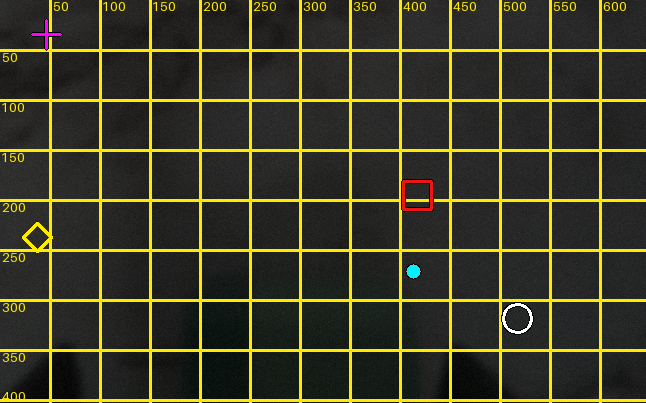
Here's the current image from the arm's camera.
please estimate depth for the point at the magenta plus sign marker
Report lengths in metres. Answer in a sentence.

It's about 0.109 metres away.

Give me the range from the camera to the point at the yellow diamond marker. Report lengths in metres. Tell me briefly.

About 0.112 metres.

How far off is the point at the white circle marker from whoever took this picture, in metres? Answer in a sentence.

The depth is 0.124 metres.

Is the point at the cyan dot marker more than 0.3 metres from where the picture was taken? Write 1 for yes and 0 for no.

0

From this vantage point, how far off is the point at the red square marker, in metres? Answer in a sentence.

It's 0.120 metres away.

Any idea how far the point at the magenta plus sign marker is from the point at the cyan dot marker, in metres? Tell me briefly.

Roughly 0.111 metres.

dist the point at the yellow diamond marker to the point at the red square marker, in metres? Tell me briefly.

Looks like 0.097 metres.

